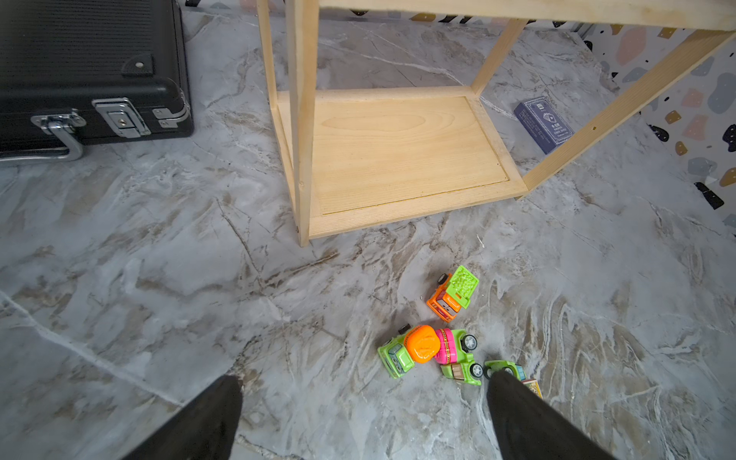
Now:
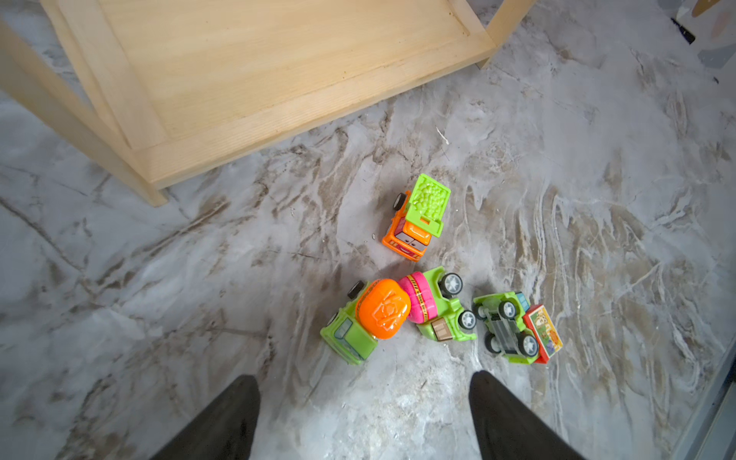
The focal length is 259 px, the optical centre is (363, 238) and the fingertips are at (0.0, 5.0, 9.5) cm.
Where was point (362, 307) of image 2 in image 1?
[409, 338]
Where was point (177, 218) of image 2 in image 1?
[310, 256]
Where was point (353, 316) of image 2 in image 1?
[402, 343]
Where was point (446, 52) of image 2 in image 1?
[490, 189]
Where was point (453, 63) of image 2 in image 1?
[495, 197]
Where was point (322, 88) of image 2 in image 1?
[407, 199]
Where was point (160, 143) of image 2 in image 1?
[317, 216]
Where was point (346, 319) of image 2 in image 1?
[397, 343]
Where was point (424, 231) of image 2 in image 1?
[457, 302]
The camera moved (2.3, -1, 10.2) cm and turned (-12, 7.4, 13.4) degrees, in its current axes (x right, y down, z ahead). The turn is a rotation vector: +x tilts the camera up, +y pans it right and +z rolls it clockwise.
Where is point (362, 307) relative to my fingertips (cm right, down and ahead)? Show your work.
In image 1: (409, 338)
Lens distortion: small, but non-square pixels can throw off triangulation
Depth by eye ≈ 14.0 cm
Right of the camera ≈ -0.1 cm
Down from the camera ≈ 3.5 cm
From the fingertips = (right, down, depth) − fingertips = (-0.1, 3.5, 14.0) − (0.0, 5.0, 9.5) = (-0.1, -1.5, 4.5) cm
Between the fingers? no
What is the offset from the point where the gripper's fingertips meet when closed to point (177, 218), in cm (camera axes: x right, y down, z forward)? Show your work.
In image 1: (310, 256)
Lens distortion: small
Corrected for the turn = (310, 256) rotated by (12, -7.4, -13.4) degrees = (273, 218)
Shift in x = 273 − 177 = 96 px
Pixels from centre = 273 − 363 = -90 px
Depth = (focal length × move right − pixels from centre × move ahead) / shift = (259 × 2.3 − (-90) × 10.2) / 96 = (595.7 − (-918)) / 96 = 1513.7 / 96 = 15.8 cm
Right of the camera = (x − centre x) × depth / focal length = (177 − 363) × 15.8 / 259 = -11.3 cm
Down from the camera = (y − centre y) × depth / focal length = (218 − 238) × 15.8 / 259 = -1.2 cm
From the fingertips = (right, down, depth) − fingertips = (-11.3, -1.2, 15.8) − (0.0, 5.0, 9.5) = (-11.3, -6.2, 6.3) cm
Between the fingers? no
